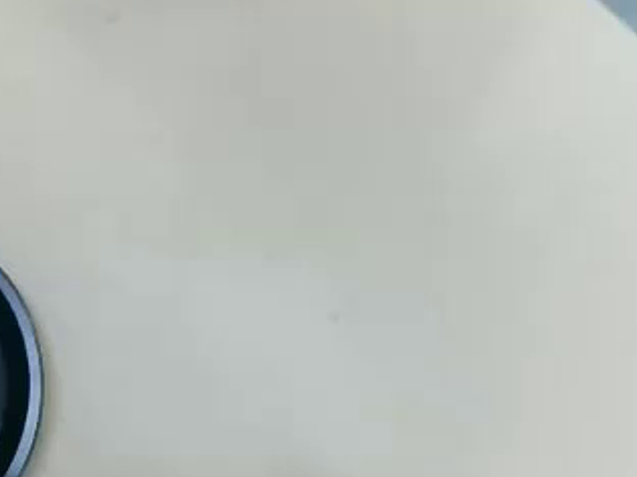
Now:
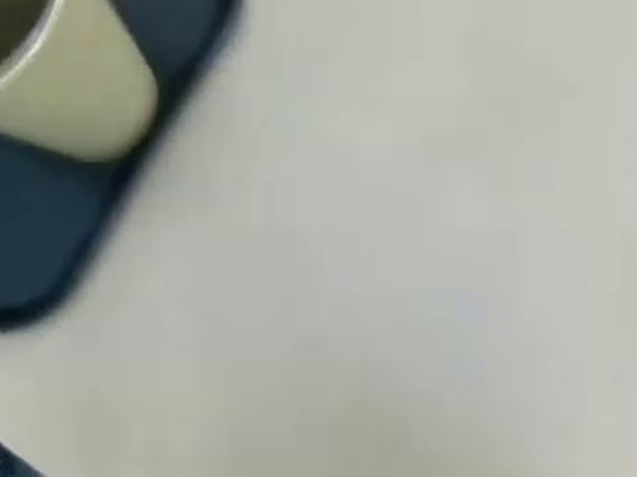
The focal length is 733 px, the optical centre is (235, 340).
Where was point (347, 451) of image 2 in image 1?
out of view
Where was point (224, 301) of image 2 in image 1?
out of view
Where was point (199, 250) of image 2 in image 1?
out of view
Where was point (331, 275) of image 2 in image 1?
out of view
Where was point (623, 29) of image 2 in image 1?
out of view
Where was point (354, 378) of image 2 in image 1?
out of view
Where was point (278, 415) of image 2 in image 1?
out of view
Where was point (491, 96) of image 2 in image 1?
out of view
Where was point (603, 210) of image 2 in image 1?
out of view
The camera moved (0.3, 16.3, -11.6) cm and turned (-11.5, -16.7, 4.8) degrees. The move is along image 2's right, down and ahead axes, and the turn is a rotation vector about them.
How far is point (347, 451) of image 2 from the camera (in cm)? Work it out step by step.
Same point in image 1: out of view, so can't triangulate
Estimated depth ≈ 37.1 cm
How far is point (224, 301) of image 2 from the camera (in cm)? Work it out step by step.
Same point in image 1: out of view, so can't triangulate
Estimated depth ≈ 37.7 cm
